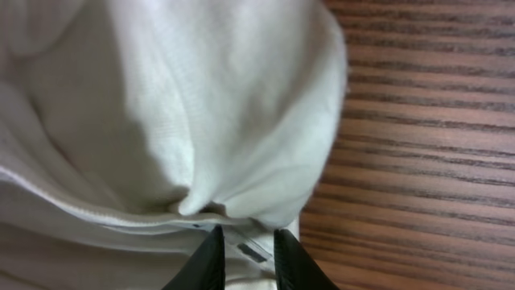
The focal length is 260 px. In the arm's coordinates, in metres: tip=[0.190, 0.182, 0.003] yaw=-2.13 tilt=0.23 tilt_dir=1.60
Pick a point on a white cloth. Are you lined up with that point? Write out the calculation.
White cloth: at (170, 96)
Where the gripper would land: (258, 224)
Error right in the image ≈ -0.029 m
Error up in the image ≈ 0.049 m
Image right, in the arm's axes = (cos(yaw), sin(yaw)) = (cos(-2.13), sin(-2.13)) = (-0.531, -0.848)
Image up, in the arm's axes = (-sin(yaw), cos(yaw)) = (0.848, -0.531)
Move = error right · image right + error up · image up = -0.029 · (-0.531, -0.848) + 0.049 · (0.848, -0.531) = (0.057, -0.001) m
Target = tip + move = (0.190, 0.182) + (0.057, -0.001) = (0.247, 0.181) m
Length of the move = √(0.057² + (-0.001)²) = 0.057 m
Lined up (within 0.02 m)? 0.057 ≥ 0.02, so no
